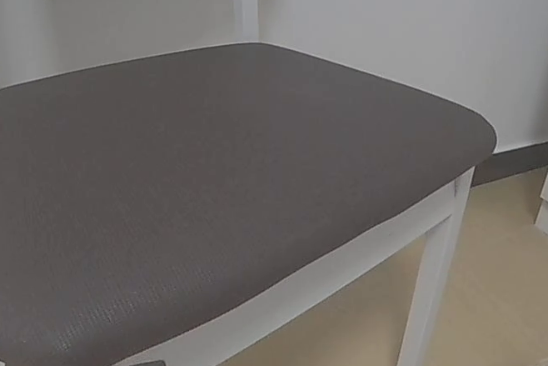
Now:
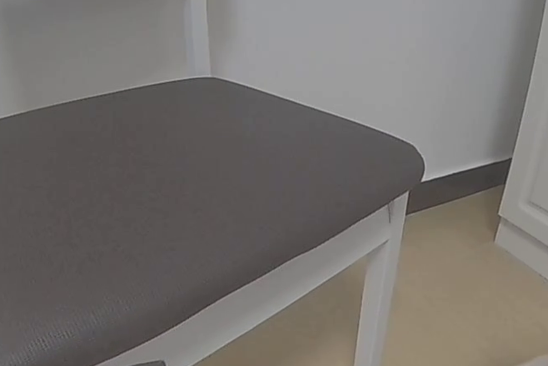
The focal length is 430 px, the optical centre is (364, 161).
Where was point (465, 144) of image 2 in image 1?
[510, 121]
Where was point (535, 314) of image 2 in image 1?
out of view
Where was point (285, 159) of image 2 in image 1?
[353, 124]
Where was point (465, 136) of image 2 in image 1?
[511, 113]
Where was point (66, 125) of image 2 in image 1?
[113, 85]
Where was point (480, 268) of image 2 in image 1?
[522, 251]
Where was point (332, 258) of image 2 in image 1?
[400, 231]
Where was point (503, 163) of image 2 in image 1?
out of view
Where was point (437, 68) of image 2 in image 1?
[484, 44]
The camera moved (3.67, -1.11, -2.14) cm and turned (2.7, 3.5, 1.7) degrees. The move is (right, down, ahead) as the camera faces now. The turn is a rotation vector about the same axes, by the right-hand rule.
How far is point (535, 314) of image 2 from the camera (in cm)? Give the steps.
Match in image 1: out of view, so can't triangulate
Depth by eye ≈ 83.0 cm
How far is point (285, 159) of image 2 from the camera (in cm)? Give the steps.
Match in image 1: (353, 124)
Lens distortion: small
Without the rotation = (353, 124) rotated by (-2.7, -3.5, -1.7) degrees = (326, 145)
Parallax in x = 326 - 285 = 41 px
Pixels from centre = 326 - 364 = -38 px
Depth = (focal length · move right - pixels from centre · move ahead) / parallax = (430 · 3.67 - (-38) · (-2.14)) / 41 = (1578.1 - 81.32) / 41 = 1496.78 / 41 = 36.5 cm
